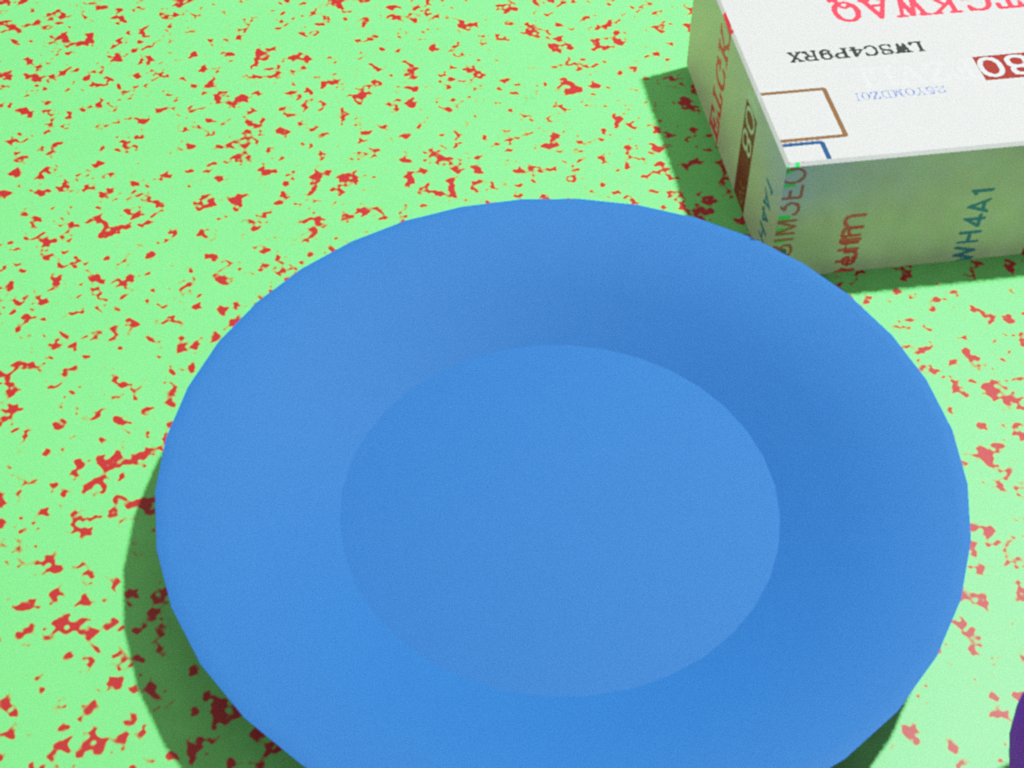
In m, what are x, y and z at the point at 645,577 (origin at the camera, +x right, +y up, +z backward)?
(0.029, -0.042, -0.312)

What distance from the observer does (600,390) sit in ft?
1.15

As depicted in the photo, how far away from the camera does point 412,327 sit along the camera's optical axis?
1.167 ft

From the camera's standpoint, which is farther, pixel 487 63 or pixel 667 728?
pixel 487 63

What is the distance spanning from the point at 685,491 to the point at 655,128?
0.452 ft

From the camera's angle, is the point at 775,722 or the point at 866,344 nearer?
the point at 775,722

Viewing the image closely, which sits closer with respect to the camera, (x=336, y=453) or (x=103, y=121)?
(x=336, y=453)

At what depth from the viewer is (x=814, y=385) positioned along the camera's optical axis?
339mm

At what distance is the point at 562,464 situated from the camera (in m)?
0.33

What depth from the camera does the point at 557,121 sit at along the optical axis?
1.398 feet

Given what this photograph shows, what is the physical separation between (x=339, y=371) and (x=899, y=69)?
6.53 inches

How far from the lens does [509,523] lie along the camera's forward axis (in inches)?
12.68

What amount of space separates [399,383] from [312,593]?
65 mm

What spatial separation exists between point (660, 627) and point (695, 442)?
0.170 feet

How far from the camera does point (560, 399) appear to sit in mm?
347

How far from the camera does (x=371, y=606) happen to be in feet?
1.01

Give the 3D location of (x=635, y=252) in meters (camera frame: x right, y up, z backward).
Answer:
(0.031, 0.033, -0.366)

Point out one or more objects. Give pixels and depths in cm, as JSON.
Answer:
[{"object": "plate", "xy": [562, 501], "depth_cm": 32.6}]
